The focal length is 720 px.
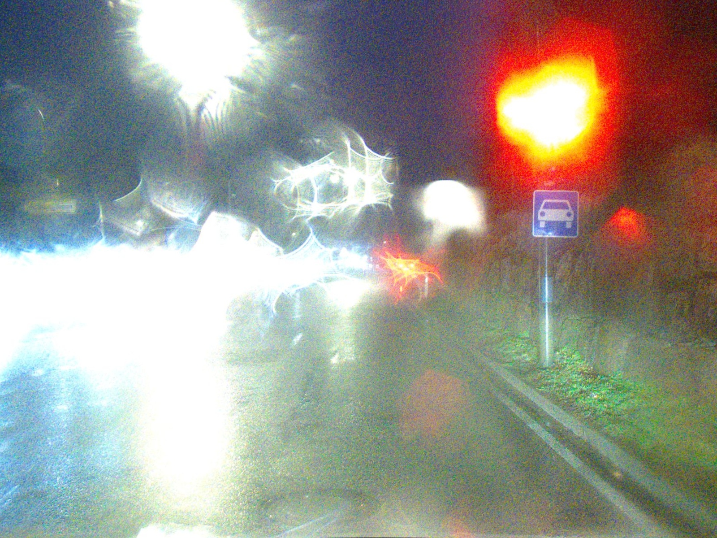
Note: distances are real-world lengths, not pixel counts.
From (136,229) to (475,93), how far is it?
12.3m

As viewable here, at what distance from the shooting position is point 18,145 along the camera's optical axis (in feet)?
60.5

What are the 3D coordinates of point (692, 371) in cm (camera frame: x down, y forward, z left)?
(88, 647, -302)

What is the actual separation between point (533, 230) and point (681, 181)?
274 cm

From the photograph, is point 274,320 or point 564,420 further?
point 274,320

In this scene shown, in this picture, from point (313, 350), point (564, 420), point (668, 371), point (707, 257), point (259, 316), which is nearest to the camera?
point (707, 257)

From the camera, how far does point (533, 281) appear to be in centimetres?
973

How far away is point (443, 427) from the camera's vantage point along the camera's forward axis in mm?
7235

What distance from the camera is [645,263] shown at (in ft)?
26.4

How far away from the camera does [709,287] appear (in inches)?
252

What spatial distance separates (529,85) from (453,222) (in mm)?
14890

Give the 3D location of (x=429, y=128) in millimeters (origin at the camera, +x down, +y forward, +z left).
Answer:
(-4512, 24275, -2400)

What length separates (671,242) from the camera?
7.22 meters

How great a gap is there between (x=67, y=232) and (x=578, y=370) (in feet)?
47.2

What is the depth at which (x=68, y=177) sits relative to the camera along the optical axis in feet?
62.0

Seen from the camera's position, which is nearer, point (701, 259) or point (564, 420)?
point (701, 259)

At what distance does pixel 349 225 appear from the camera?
70645mm

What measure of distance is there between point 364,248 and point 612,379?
6279cm

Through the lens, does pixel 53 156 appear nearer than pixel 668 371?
No

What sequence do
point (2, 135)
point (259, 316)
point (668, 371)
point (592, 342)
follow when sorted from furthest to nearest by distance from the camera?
point (259, 316), point (2, 135), point (592, 342), point (668, 371)

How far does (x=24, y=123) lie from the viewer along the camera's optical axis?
18.4 meters

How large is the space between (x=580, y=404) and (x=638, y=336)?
1.47 metres

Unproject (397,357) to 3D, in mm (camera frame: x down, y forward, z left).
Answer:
(1373, 11847, -641)
